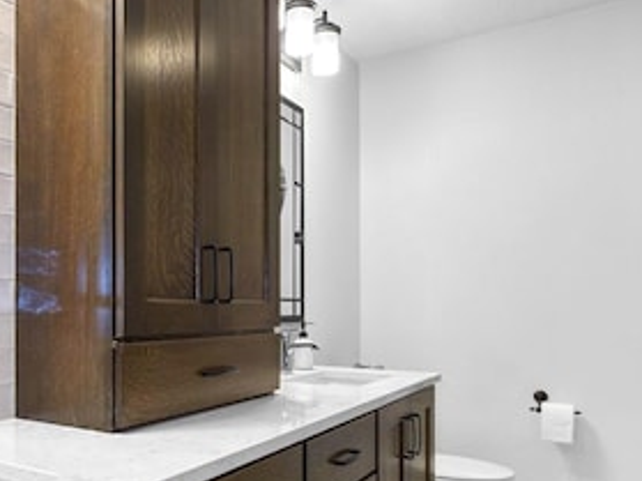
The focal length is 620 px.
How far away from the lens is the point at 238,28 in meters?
1.69

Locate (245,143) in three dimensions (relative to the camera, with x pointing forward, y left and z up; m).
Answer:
(1.69, 0.22, 0.25)

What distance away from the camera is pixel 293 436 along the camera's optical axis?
4.10ft

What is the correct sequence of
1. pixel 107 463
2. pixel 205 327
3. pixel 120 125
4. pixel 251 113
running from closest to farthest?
pixel 107 463
pixel 120 125
pixel 205 327
pixel 251 113

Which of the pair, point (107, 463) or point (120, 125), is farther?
point (120, 125)

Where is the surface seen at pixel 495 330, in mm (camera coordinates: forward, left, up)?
(3090, -782, -442)

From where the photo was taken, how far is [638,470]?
2.80m

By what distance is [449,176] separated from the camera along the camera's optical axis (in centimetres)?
325

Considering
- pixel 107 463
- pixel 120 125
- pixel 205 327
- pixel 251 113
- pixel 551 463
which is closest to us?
pixel 107 463

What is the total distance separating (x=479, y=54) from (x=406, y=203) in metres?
0.77

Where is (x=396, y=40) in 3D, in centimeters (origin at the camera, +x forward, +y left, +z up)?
(329, -33, 96)

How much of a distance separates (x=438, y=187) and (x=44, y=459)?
2593 mm

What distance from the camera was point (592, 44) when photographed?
3.07 m

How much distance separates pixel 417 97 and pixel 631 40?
0.89 meters

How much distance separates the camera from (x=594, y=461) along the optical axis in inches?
113

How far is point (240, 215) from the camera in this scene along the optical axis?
5.43ft

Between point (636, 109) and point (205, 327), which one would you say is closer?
point (205, 327)

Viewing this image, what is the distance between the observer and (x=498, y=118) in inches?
125

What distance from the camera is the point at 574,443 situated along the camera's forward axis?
2893 millimetres

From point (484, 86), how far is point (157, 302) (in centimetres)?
238

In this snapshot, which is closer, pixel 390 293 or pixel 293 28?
pixel 293 28

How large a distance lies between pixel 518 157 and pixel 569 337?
0.84 meters

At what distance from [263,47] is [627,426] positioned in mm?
2203
